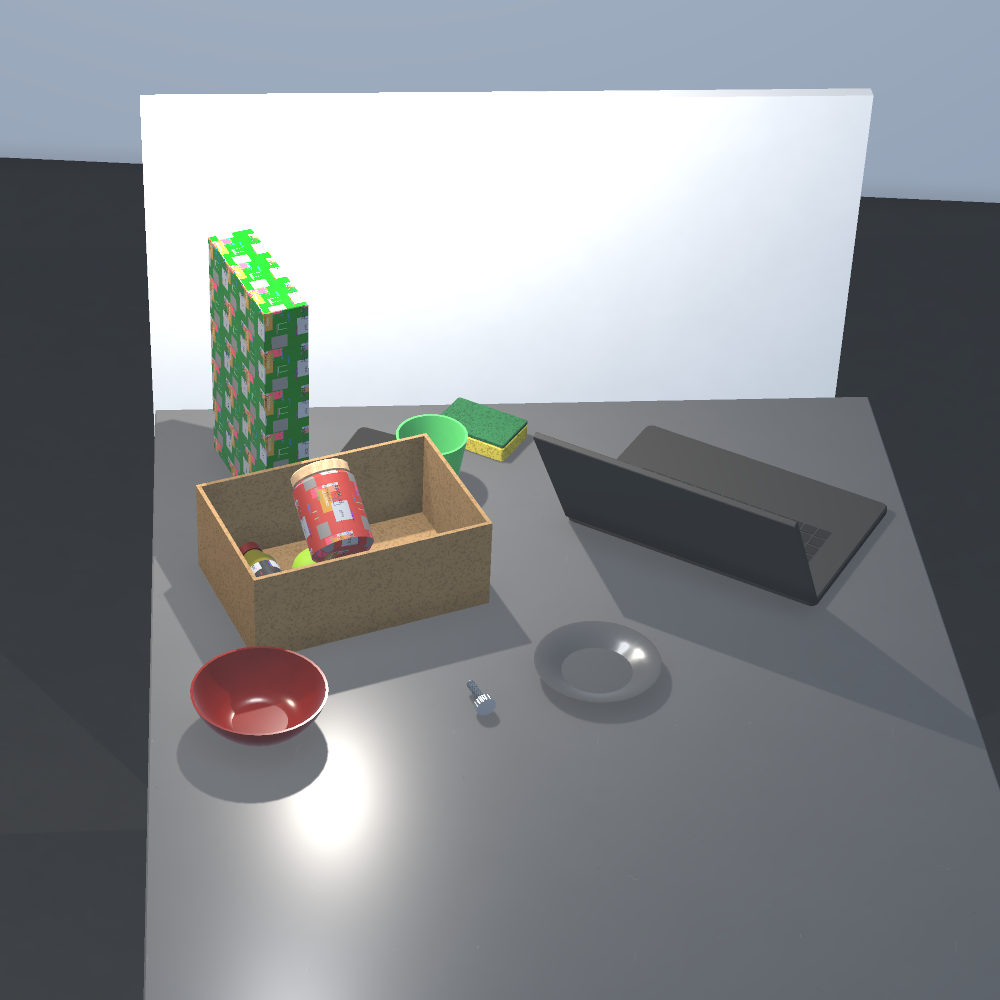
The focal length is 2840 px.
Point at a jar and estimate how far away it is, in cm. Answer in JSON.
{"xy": [330, 510], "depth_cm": 333.2}
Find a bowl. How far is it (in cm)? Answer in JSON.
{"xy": [259, 695], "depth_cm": 326.7}
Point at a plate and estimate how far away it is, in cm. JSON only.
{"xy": [597, 661], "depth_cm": 334.2}
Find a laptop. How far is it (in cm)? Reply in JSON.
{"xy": [712, 517], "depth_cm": 334.5}
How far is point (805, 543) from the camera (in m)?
3.530
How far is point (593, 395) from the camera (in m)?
4.044
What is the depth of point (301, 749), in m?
3.203
